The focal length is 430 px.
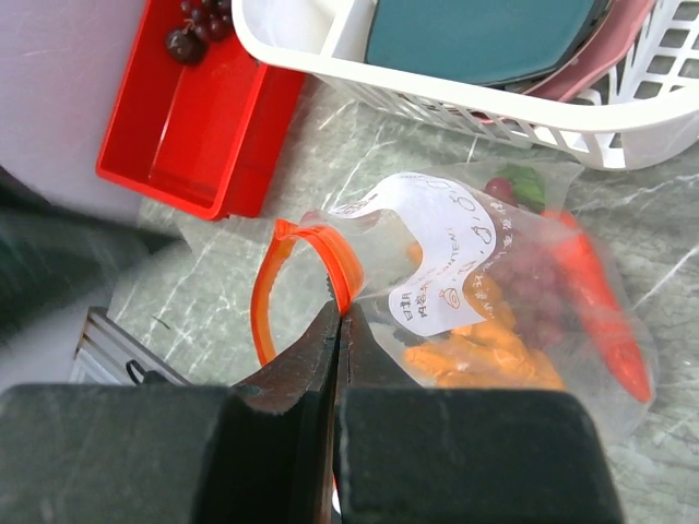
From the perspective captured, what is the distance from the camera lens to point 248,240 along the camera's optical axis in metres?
0.55

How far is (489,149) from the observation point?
40.2 cm

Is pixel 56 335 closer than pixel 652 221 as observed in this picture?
No

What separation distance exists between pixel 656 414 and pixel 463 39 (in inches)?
12.53

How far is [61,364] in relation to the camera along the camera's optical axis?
708mm

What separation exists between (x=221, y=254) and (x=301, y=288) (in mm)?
148

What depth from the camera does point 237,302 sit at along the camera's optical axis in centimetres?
54.5

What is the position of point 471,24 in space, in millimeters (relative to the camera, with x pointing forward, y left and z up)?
(334, -89, 185)

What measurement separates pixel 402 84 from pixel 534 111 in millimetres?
87

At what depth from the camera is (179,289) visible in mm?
608

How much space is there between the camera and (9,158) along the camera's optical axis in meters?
0.57

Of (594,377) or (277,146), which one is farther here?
(277,146)

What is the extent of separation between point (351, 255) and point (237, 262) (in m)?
0.44

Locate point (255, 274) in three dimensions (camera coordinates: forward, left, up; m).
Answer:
(0.535, 0.128, -0.018)

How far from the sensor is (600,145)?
0.923ft

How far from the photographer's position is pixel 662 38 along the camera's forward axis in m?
0.34

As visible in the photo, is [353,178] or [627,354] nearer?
[627,354]
